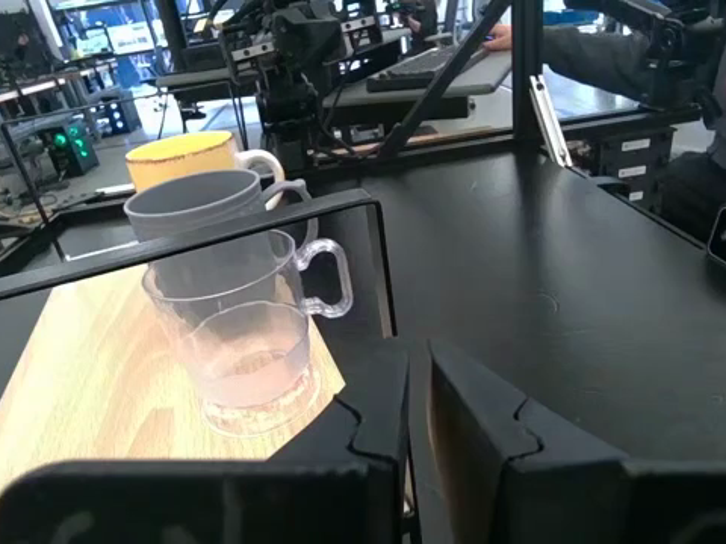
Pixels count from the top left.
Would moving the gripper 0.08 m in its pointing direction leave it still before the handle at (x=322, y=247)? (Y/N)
Y
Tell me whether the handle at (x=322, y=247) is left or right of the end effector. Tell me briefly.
Relative to the end effector, the handle at (x=322, y=247) falls on the left.
